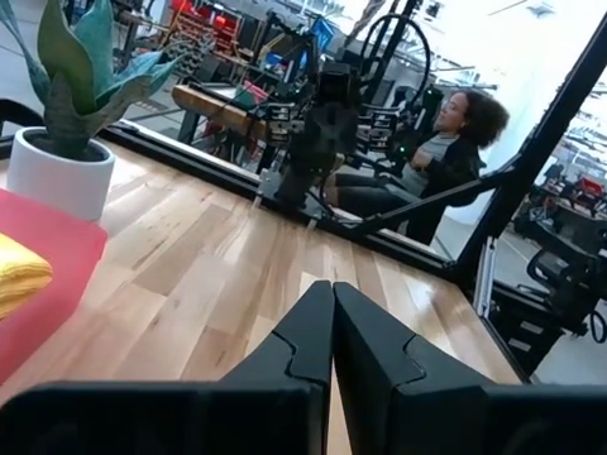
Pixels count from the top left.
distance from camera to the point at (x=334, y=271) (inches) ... 24.7
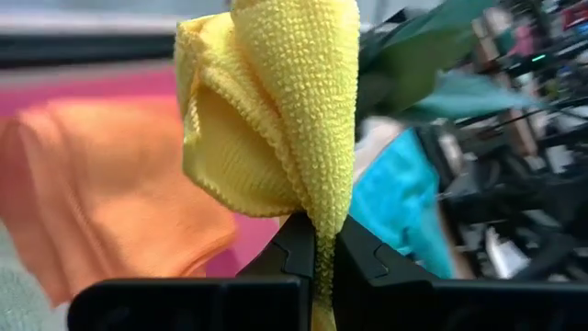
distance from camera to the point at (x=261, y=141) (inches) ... 3.7
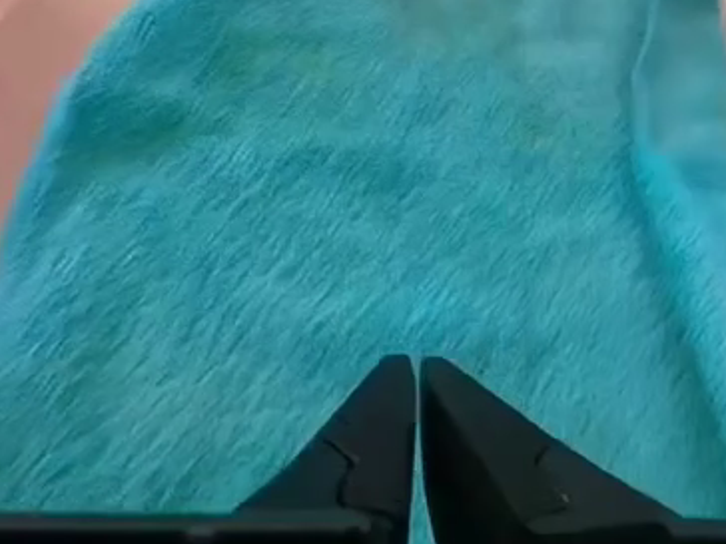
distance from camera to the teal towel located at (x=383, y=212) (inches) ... 7.8
